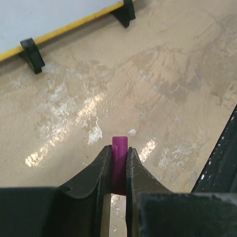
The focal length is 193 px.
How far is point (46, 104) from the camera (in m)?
0.222
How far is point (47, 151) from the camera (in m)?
0.207
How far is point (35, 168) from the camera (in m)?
0.198
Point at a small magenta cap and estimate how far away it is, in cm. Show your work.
Pixel: (120, 142)
Edge pixels: (119, 194), (119, 136)
Span in pixels = 194 - 136 = 58 px
True span ≈ 3.8 cm
Depth = focal length × true span / span in pixels = 193 × 3.8 / 58 = 12.6 cm
